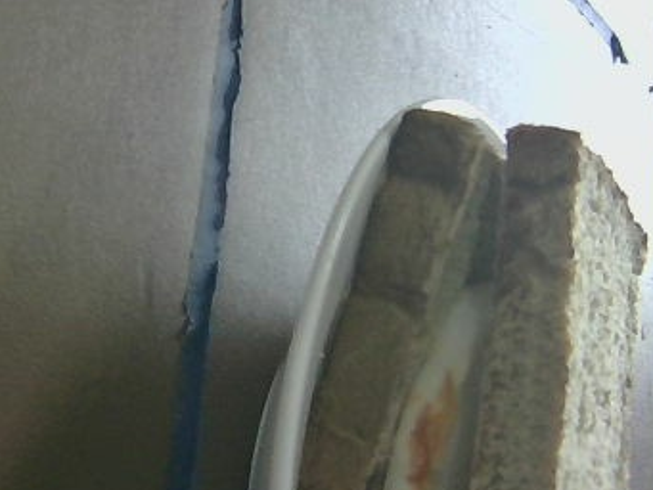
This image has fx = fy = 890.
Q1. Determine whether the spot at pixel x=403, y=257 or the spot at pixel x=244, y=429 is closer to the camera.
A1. The spot at pixel x=403, y=257

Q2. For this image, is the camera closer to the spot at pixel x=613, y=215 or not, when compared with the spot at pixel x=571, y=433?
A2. No

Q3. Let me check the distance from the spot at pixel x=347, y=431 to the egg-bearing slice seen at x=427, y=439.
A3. About 1.5 cm

